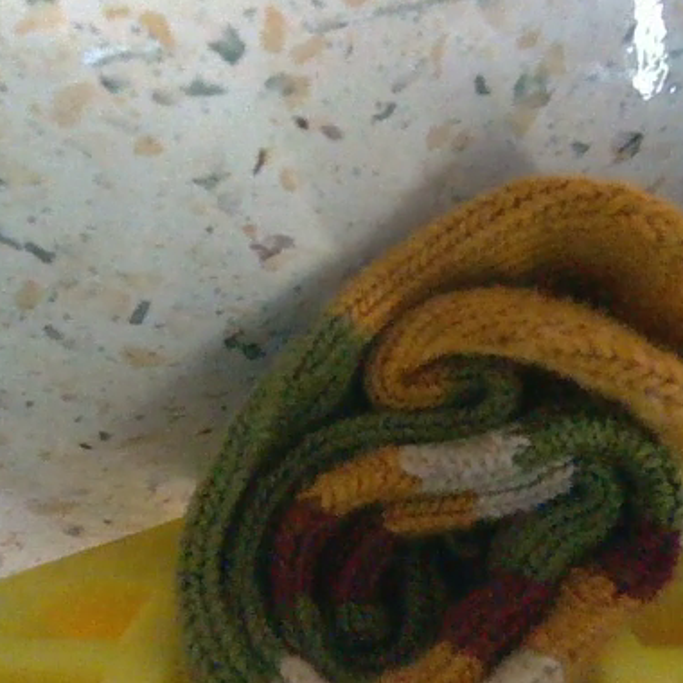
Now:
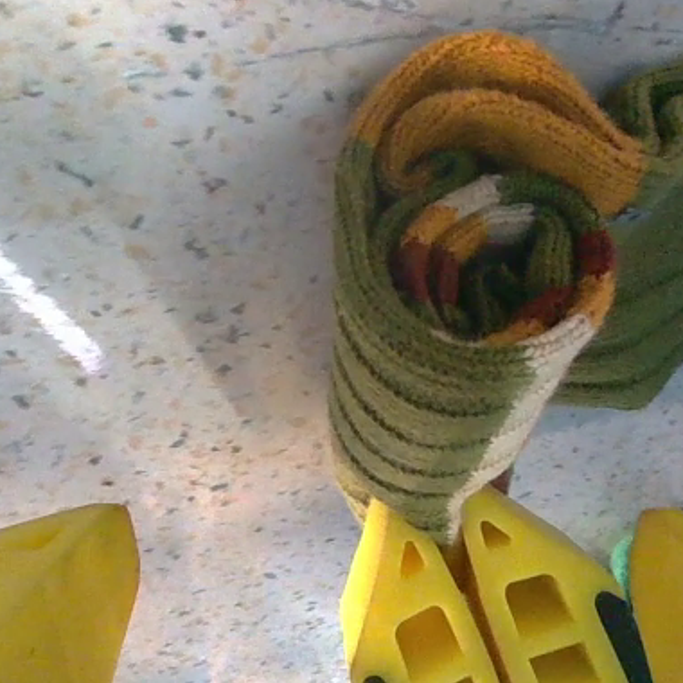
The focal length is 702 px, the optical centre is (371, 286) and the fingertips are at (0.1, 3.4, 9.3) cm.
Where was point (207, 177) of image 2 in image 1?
[261, 234]
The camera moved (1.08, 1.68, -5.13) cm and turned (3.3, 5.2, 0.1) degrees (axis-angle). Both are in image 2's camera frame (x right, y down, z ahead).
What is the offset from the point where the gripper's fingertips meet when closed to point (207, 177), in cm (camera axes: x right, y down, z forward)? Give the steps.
In image 1: (261, 234)
Lens distortion: small
Without the rotation = (261, 234) rotated by (-3.3, -5.2, -0.1) degrees = (195, 274)
Disparity in y = 274 - 177 = 97 px
Pixels from centre = 274 - 286 = -12 px
Depth = (focal length × move down - pixels from centre × move ahead) / disparity = (702 × 1.68 - (-12) × (-5.13)) / 97 = (1179.36 - 61.56) / 97 = 1117.8 / 97 = 11.5 cm
Right of the camera = (x - centre x) × depth / focal length = (207 - 371) × 11.5 / 702 = -2.7 cm
Down from the camera = (y - centre y) × depth / focal length = (177 - 286) × 11.5 / 702 = -1.8 cm
From the fingertips = (right, down, depth) - fingertips = (-2.7, -1.8, 11.5) - (0.1, 3.4, 9.3) = (-2.8, -5.2, 2.2) cm
Between the fingers? no
